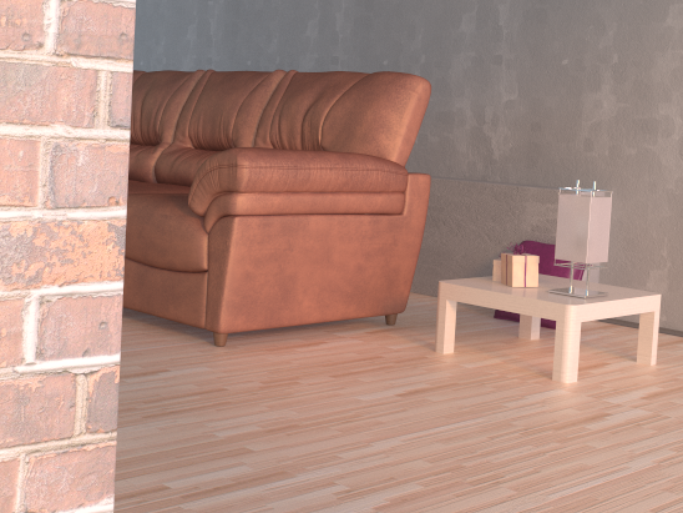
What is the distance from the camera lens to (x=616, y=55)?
14.7 feet

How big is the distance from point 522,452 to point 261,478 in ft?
2.17

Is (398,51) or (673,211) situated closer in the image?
(673,211)

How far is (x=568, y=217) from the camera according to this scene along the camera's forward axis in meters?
3.55

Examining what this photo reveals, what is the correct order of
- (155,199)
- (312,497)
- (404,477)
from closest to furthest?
(312,497) → (404,477) → (155,199)

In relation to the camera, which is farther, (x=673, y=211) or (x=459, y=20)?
(x=459, y=20)

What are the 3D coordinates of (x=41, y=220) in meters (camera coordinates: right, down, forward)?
(-0.23, -0.03, 0.85)

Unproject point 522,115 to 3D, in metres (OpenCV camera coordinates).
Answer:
(0.80, -0.62, 4.82)

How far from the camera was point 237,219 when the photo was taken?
353 centimetres

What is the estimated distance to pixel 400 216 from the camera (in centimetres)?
406

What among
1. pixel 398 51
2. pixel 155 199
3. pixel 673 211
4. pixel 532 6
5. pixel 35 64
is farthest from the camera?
pixel 398 51

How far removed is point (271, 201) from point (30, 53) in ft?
9.06

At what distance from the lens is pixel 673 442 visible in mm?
2778

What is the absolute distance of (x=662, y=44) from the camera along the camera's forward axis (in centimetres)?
432

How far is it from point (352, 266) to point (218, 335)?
0.58 metres

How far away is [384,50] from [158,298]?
6.97 feet

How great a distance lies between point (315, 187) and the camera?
3699 millimetres

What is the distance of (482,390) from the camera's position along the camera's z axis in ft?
10.6

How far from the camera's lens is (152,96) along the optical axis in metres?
5.06

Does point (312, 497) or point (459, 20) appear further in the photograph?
point (459, 20)

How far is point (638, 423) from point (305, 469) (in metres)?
1.02

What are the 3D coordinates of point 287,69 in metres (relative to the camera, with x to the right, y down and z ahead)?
(-0.29, -1.01, 5.91)

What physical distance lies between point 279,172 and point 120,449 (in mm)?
1325
